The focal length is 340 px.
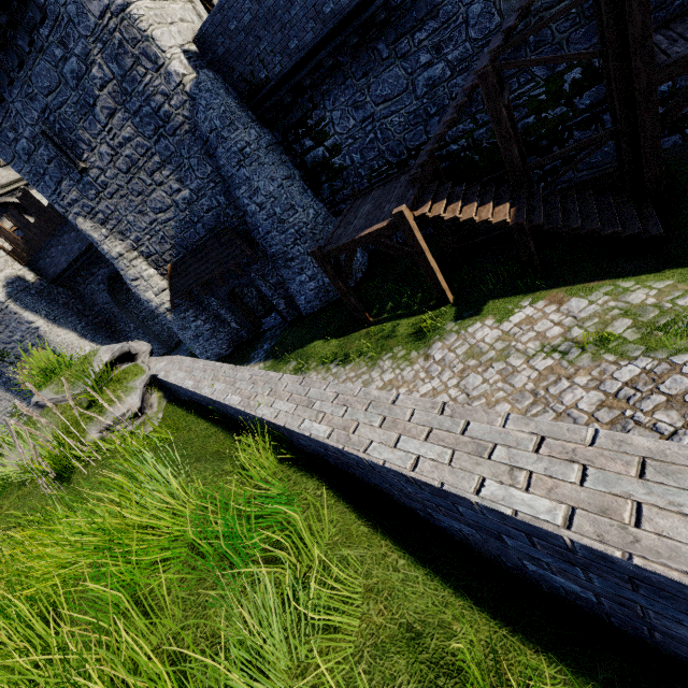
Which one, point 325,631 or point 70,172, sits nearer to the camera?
point 325,631

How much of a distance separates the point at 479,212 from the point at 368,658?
9.15 m

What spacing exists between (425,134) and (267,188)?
5948 mm

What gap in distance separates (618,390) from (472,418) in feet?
17.6

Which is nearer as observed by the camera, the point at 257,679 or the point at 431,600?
the point at 257,679

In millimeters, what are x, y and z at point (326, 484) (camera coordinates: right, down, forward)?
(-146, 1158, 2840)

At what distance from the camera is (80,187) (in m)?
14.8

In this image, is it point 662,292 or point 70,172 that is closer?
point 662,292

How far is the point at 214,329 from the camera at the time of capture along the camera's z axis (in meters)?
18.9

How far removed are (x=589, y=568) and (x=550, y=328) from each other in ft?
23.2

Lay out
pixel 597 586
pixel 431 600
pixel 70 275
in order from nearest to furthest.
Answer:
pixel 597 586, pixel 431 600, pixel 70 275

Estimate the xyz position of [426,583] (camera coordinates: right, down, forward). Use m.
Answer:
(0.52, 1.50, 2.16)

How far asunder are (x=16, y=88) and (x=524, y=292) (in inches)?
737

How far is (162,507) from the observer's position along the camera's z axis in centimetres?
271

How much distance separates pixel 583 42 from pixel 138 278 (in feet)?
63.2

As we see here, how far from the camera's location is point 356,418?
245cm

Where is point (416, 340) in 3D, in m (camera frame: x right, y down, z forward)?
(2.13, -0.11, 10.08)

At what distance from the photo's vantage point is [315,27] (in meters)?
10.5

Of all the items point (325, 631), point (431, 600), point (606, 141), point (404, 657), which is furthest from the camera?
point (606, 141)

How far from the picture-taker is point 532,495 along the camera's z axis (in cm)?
149

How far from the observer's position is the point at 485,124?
36.8 ft

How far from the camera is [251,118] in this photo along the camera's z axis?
1249 cm

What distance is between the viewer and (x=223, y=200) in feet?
45.9
